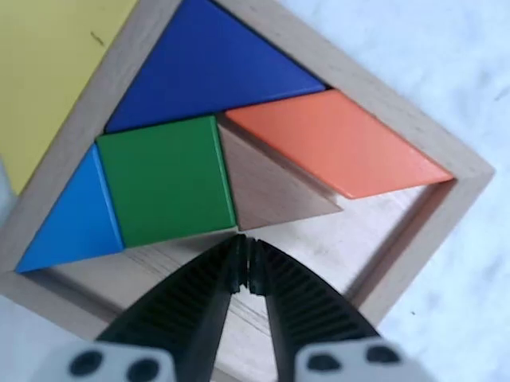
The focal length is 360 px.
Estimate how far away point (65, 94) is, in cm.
10.6
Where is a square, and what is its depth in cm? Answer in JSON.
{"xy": [162, 179], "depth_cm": 11.1}
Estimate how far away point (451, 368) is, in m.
0.140
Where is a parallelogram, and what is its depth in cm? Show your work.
Position in the image: (334, 144)
Edge pixels: (316, 178), (363, 110)
Size in the image = √((363 − 316)² + (178 − 110)²) = 83 px
Actual size ≈ 2.6 cm
Distance = focal length × actual size ÷ size in the image = 360 × 2.6 ÷ 83 = 11.3 cm
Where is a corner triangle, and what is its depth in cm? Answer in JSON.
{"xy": [72, 224], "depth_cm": 11.1}
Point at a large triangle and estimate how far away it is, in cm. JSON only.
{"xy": [207, 72], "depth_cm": 10.7}
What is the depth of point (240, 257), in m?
0.115
